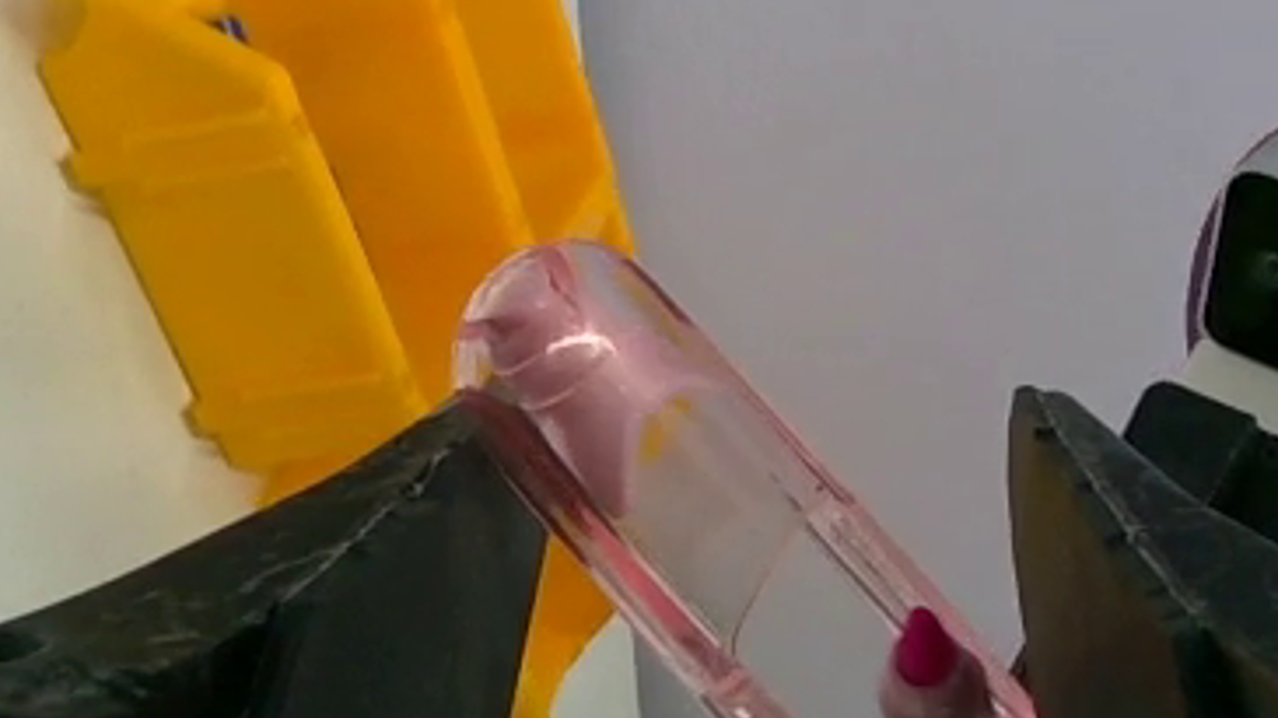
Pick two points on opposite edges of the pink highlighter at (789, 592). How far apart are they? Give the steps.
Real size ≈ 2.6 cm
Edge pixels: (686, 682), (874, 519)
Size in pixels = √((874 − 686)² + (682 − 519)²) = 249 px
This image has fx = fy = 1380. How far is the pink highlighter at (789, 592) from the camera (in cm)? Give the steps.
Distance from the camera = focal length × real size / size in pixels = 1380 × 2.6 / 249 = 14.4 cm
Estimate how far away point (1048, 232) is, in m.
0.834
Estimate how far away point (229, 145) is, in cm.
39.0
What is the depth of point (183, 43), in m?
0.378
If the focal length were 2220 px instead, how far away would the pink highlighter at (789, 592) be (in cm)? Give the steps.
Distance from the camera = focal length × real size / size in pixels = 2220 × 2.6 / 249 = 23.2 cm
